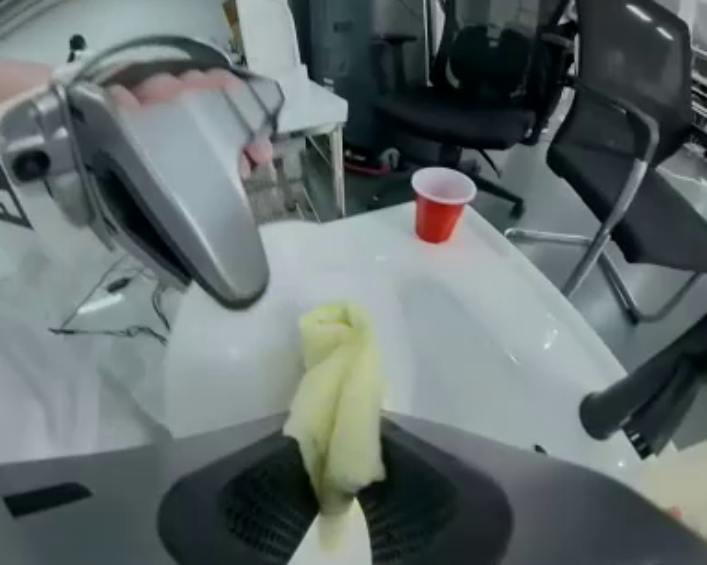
Tell me the distance from the viewpoint to the spot at pixel (567, 223). Reply in plain English.
Answer:
Looking through the camera, the spot at pixel (567, 223) is about 41.6in away.
Need the camera-distance difference: the spot at pixel (411, 100) minus the spot at pixel (183, 269). Reply in plain English.
Answer:
Along the optical axis, the spot at pixel (411, 100) lies beyond the spot at pixel (183, 269) by 30.8in.
What distance separates the spot at pixel (245, 429) from the camera? Reply in plain English.
Answer:
The estimated depth of the spot at pixel (245, 429) from the camera is 3.3in.
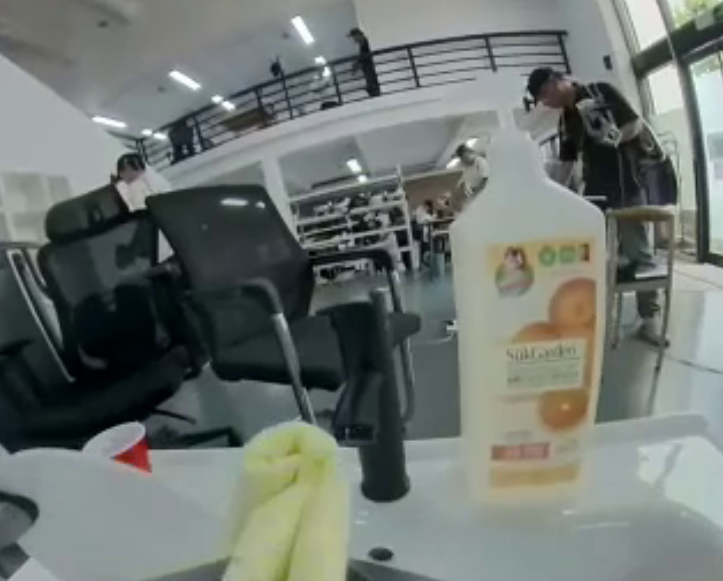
Tell me the distance from the viewpoint to the spot at pixel (558, 353). Reply in plain English.
Answer:
Looking through the camera, the spot at pixel (558, 353) is about 8.6in away.
Need the camera-distance difference: the spot at pixel (500, 436) minus the bunched yellow cloth at (288, 554). Reply in plain English.
Answer:
Along the optical axis, the spot at pixel (500, 436) lies beyond the bunched yellow cloth at (288, 554) by 6.4in.
What distance separates the spot at pixel (498, 432) from the camera? Reply in plain English.
Answer:
The estimated depth of the spot at pixel (498, 432) from the camera is 9.1in.
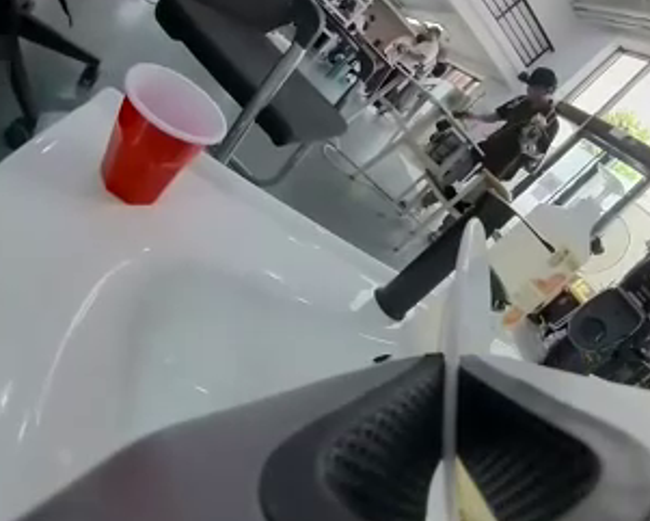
Tell me the distance from the viewpoint to the spot at pixel (286, 277). Reply in plain English.
Answer:
Looking through the camera, the spot at pixel (286, 277) is about 12.2in away.
Need the camera-distance difference: the spot at pixel (571, 98) minus the spot at pixel (171, 329). Reply in plain English.
Answer:
Along the optical axis, the spot at pixel (571, 98) lies beyond the spot at pixel (171, 329) by 157.8in.
What distance separates the spot at pixel (534, 290) from the camera? Reply in plain English.
Answer:
The estimated depth of the spot at pixel (534, 290) from the camera is 13.7in.
